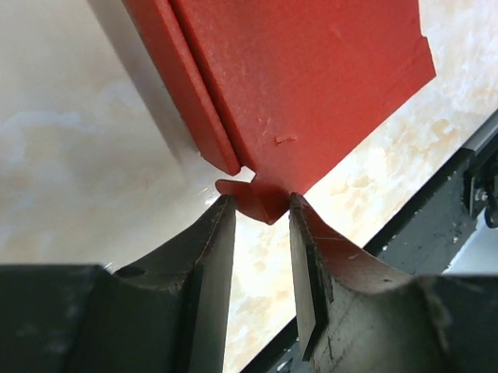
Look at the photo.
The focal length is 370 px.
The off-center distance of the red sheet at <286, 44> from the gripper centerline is 0.9 centimetres to the right.
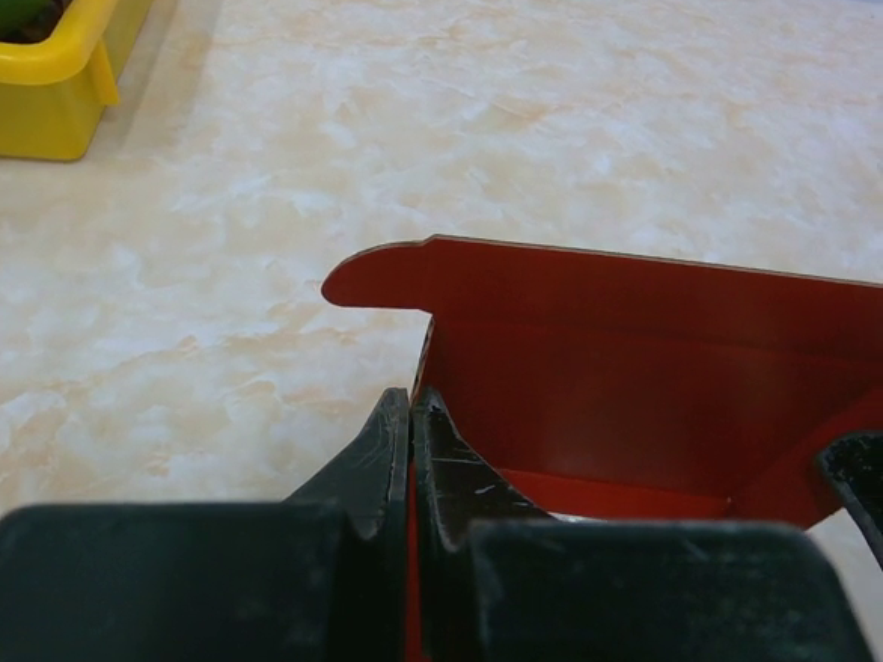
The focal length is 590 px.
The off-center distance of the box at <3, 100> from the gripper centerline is 17.5 centimetres to the left.
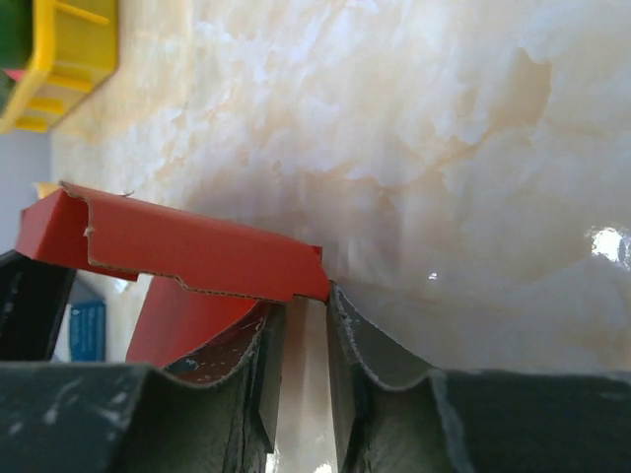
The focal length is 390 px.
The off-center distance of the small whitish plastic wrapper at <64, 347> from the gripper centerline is 24.7 centimetres to the left.
